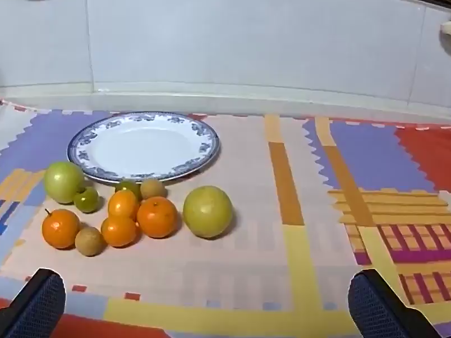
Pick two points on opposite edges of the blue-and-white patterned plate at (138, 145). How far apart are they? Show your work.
Actual span ≈ 22.2 cm
Edge pixels: (67, 151), (219, 142)
Apparent span = √((219 − 67)² + (151 − 142)²) = 152 px
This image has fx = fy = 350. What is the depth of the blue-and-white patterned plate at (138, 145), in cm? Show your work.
Distance from the camera = focal length × actual span / apparent span = 350 × 22.2 / 152 = 51.1 cm
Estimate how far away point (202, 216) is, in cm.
32.9
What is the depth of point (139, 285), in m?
0.293
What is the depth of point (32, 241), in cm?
33.2
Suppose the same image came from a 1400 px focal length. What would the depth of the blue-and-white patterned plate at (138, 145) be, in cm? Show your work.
Distance from the camera = focal length × actual span / apparent span = 1400 × 22.2 / 152 = 204.5 cm
